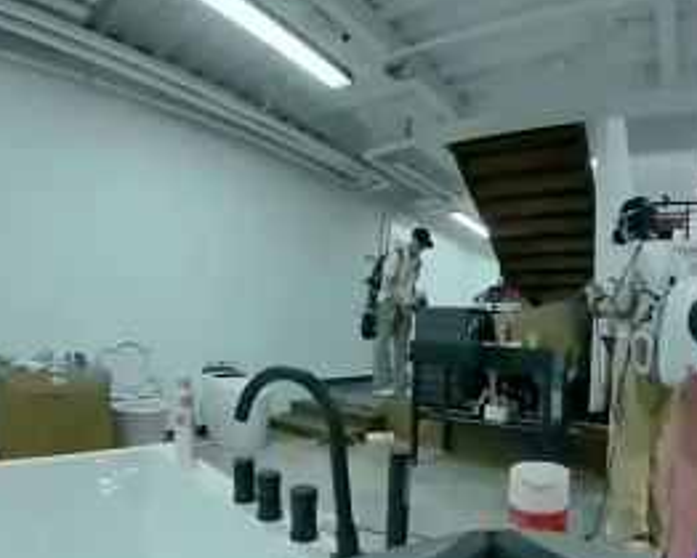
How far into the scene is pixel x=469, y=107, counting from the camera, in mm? 3351
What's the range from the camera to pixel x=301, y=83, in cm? 343.1
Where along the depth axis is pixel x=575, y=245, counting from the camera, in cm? 392.4
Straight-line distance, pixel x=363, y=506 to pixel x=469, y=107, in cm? 322.6
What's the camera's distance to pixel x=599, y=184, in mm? 2785
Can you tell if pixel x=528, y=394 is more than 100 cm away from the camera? Yes.
